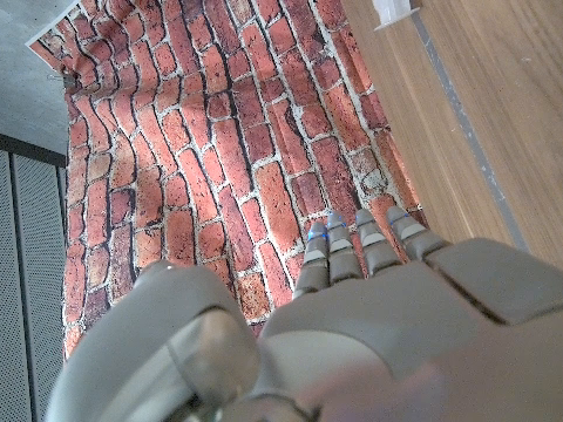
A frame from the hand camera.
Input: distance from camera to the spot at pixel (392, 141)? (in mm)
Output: About 582 millimetres
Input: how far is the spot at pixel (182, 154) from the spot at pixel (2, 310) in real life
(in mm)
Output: About 1094 millimetres
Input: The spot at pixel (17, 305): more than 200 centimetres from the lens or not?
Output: No
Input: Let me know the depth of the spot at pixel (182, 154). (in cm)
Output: About 70.4 centimetres
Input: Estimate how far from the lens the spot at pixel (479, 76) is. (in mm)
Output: About 234 millimetres
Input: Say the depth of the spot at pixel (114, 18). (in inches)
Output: About 34.4 inches
